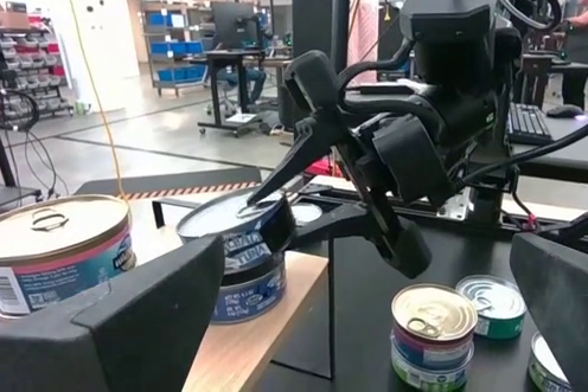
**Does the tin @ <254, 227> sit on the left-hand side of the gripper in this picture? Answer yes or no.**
Yes

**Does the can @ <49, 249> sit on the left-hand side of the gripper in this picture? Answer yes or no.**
Yes

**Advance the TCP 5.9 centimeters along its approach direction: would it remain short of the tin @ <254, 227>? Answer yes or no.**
Yes

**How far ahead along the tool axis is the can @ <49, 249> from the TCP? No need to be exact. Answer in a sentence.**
Looking down the gripper's axis, the fingertips are behind the can @ <49, 249> by 9 centimeters.

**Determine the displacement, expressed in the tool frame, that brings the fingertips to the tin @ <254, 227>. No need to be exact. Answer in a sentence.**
Using the gripper's own axes, the move from the fingertips to the tin @ <254, 227> is 7 centimeters left, 7 centimeters down and 15 centimeters forward.

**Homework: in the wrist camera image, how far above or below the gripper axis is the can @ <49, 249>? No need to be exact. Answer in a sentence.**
In the wrist view, the vertical jog that puts the tool tip in line with the can @ <49, 249> is 5 centimeters down.

